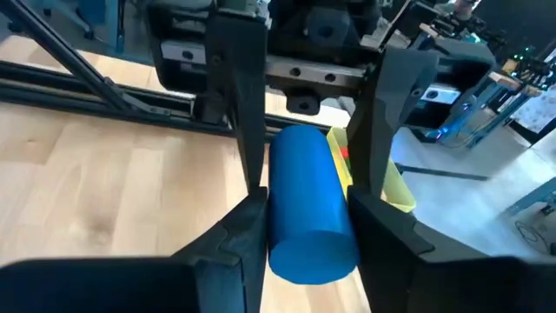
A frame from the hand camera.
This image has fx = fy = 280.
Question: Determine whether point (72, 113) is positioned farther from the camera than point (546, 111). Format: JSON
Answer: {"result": false}

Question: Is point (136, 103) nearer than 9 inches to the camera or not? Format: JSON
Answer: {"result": false}

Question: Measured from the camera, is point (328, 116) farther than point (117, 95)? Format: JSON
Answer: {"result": true}

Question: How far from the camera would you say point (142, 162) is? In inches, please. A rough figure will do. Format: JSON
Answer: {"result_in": 16}

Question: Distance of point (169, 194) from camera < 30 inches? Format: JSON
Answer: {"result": true}

